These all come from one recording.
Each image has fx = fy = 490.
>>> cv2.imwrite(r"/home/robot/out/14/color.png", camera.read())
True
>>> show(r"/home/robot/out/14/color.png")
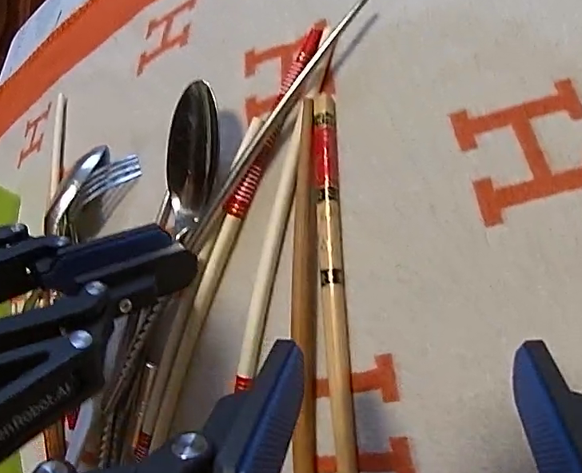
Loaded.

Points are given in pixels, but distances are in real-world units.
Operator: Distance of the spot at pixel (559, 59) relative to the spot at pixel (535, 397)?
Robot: About 11.9 cm
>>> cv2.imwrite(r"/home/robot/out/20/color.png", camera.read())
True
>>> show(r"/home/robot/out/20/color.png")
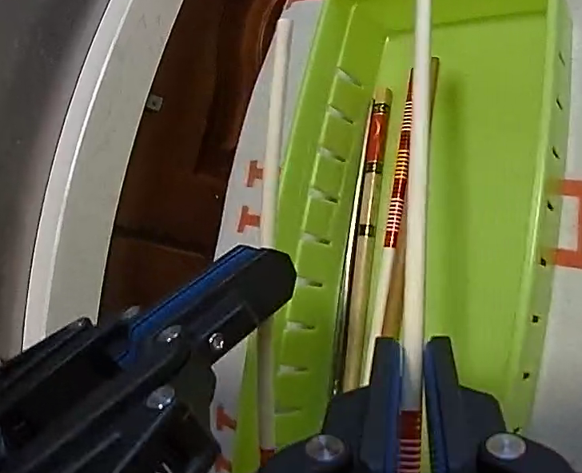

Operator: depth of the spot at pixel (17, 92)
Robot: About 30.2 cm
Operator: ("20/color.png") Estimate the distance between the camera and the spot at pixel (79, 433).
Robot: About 9.1 cm
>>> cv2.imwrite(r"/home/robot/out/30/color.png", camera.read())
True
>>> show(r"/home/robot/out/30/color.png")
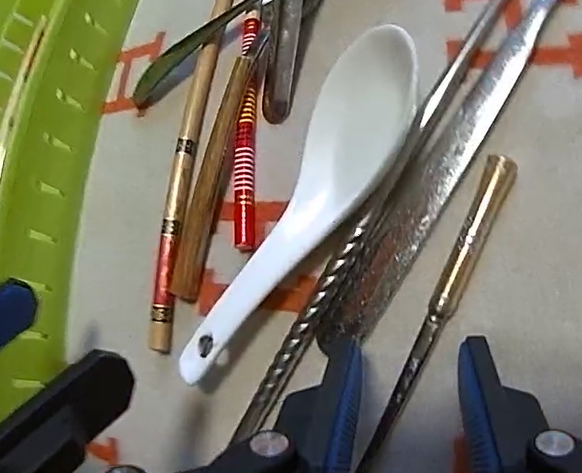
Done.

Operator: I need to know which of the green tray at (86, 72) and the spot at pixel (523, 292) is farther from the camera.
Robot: The green tray at (86, 72)
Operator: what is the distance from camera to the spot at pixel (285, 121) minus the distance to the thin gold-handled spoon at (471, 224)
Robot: About 4.2 cm
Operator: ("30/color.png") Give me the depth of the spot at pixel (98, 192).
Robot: About 21.0 cm
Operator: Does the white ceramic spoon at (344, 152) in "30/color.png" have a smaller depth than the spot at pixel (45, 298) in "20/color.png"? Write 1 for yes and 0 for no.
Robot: 1
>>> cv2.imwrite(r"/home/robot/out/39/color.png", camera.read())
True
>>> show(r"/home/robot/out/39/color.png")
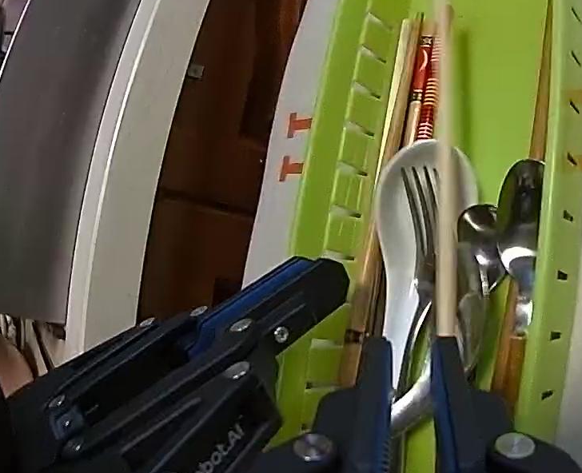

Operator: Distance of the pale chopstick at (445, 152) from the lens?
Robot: About 17.6 cm
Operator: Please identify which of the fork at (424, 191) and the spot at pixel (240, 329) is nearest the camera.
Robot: The spot at pixel (240, 329)
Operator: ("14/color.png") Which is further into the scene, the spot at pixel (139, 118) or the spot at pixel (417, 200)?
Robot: The spot at pixel (139, 118)
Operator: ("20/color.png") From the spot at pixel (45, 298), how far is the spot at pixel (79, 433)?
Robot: About 23.0 cm
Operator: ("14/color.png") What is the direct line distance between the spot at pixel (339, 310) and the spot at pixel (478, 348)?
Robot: About 5.0 cm
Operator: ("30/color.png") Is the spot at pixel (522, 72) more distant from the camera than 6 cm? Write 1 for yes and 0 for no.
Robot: 1
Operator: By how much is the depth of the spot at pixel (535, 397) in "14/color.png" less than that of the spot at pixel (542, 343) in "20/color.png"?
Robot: 7.6 cm
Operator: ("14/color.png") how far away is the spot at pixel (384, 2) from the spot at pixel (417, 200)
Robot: About 9.6 cm
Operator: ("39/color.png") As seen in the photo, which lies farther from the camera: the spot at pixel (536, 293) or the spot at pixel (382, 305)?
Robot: The spot at pixel (382, 305)
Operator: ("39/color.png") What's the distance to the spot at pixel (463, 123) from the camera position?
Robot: About 20.5 cm
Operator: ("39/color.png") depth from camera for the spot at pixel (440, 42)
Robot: About 21.1 cm
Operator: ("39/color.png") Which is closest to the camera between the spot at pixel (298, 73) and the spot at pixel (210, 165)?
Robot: The spot at pixel (298, 73)
